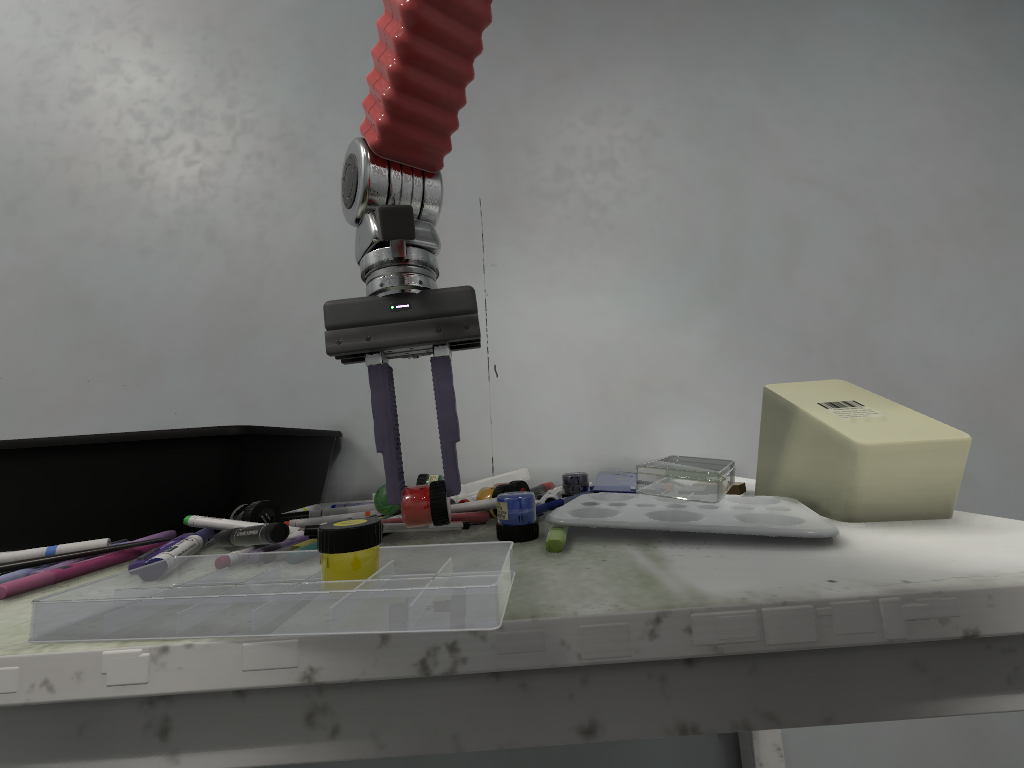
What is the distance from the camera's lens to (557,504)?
1.508 ft

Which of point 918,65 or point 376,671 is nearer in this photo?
point 376,671

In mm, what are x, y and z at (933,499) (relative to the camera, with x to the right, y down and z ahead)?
(328, 90, 320)

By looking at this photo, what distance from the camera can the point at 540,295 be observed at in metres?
0.764

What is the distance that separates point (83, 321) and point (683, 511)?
1.043 m

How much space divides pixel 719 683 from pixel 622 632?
0.074 meters

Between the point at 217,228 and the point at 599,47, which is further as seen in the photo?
the point at 599,47

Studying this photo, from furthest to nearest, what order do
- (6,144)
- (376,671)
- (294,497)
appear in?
(6,144) > (294,497) > (376,671)

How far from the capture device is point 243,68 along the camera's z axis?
32.69 inches

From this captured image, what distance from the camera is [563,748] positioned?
65.9 centimetres

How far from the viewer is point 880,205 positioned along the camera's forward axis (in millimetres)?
789

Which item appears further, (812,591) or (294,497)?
(294,497)

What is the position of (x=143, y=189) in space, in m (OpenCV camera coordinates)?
(-0.711, -0.375, 0.794)

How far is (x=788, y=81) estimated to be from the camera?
2.712 ft

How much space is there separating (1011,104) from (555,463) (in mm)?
1156

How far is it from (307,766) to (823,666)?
80.2 centimetres

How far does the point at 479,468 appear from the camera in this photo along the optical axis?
2.362ft

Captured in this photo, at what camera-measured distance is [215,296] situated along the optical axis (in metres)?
0.764

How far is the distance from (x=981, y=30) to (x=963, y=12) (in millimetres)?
52

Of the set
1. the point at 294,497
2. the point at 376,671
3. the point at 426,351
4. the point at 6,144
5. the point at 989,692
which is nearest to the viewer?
the point at 376,671

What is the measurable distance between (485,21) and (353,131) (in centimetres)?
63.3

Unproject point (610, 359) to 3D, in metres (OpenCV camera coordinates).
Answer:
(0.179, -0.044, 0.747)

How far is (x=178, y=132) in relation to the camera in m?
0.810
